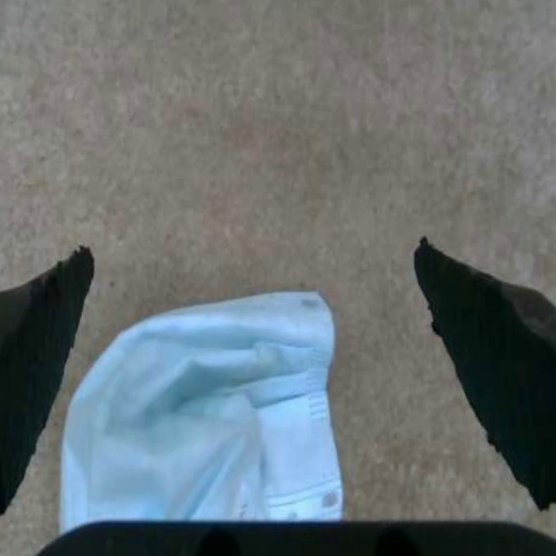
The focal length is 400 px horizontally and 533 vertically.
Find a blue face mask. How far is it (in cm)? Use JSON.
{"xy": [197, 420], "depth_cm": 14.4}
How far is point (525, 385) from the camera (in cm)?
8.3
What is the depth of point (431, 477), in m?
0.184
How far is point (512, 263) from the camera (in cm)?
19.9
